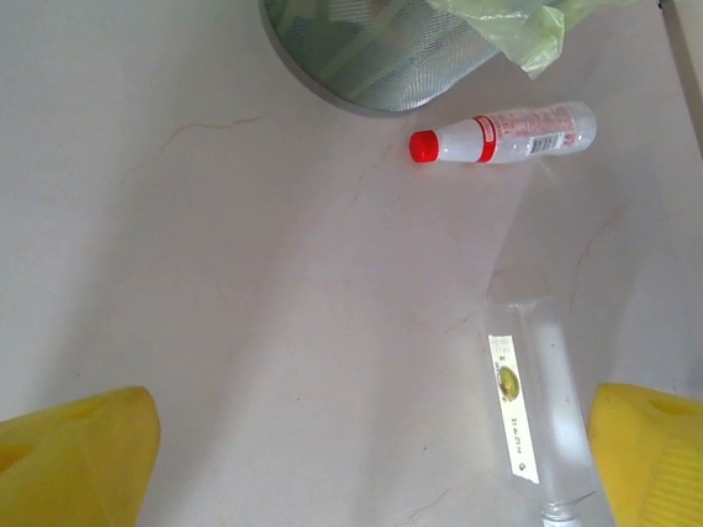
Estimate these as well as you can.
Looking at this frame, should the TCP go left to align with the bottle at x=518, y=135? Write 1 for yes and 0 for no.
0

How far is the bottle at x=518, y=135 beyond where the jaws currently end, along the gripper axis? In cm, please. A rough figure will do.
Roughly 40 centimeters ahead of the tips.

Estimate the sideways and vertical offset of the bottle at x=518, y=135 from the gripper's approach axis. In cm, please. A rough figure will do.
Go 15 centimeters to the right and 5 centimeters down.

